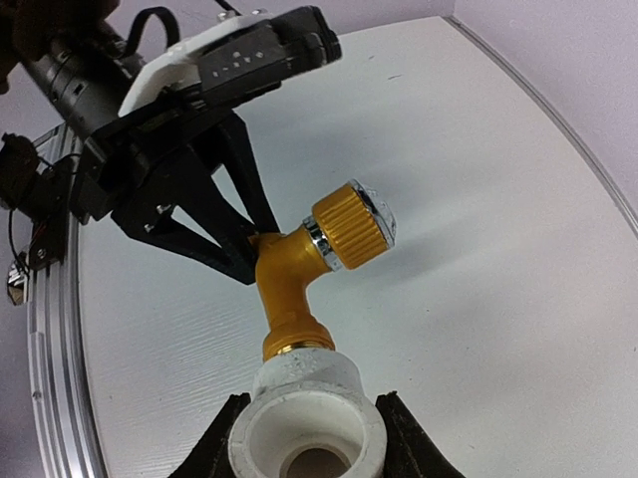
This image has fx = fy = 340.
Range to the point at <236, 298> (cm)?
34.7 centimetres
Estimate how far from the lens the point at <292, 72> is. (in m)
0.107 metres
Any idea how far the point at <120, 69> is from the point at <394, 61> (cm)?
45.5 centimetres
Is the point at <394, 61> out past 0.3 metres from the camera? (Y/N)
Y
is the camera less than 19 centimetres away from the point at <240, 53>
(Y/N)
Y
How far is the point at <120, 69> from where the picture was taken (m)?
0.144 metres
